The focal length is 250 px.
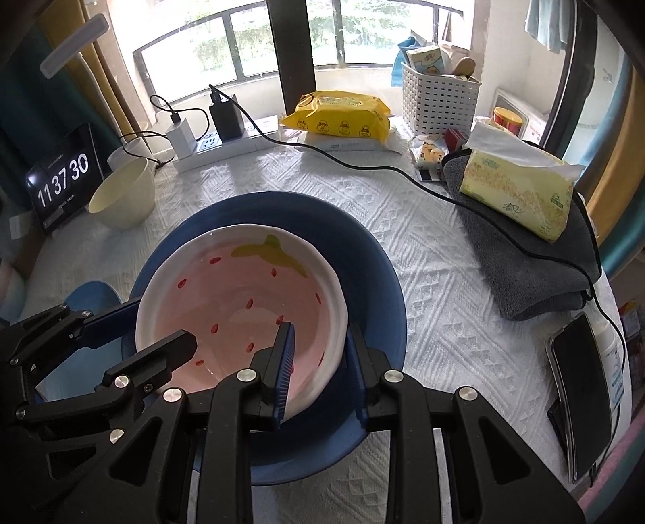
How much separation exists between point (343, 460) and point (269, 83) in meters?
1.997

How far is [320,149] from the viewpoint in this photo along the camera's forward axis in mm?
320

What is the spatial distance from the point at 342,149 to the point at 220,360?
29.6 cm

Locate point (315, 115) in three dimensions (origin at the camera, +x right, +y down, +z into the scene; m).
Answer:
(-0.004, -0.196, 0.287)

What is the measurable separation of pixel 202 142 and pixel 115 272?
0.251m

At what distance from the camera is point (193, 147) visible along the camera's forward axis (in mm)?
341

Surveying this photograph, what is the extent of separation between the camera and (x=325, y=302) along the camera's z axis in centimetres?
12.7

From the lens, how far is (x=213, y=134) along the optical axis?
36.8 centimetres

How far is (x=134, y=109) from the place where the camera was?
1211 mm

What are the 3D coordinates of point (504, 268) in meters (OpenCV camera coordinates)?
(0.163, 0.005, 0.174)

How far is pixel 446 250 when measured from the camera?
218 mm

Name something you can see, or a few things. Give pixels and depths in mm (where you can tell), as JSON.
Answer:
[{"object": "phone", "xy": [581, 387]}, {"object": "smaller light blue bowl", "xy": [89, 294]}, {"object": "large dark blue plate", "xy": [363, 258], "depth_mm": 138}, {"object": "tissue pack", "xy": [516, 190], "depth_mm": 167}, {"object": "yellow wipes pack", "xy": [339, 117], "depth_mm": 286}, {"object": "white basket", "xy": [440, 101], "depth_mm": 253}]

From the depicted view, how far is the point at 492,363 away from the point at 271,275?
18.7 cm

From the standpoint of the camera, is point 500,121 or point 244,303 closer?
point 244,303

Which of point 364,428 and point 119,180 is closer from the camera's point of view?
point 364,428

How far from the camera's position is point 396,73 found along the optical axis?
0.999 feet

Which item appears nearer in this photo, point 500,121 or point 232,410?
point 232,410

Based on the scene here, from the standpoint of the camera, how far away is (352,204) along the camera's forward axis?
26.4cm
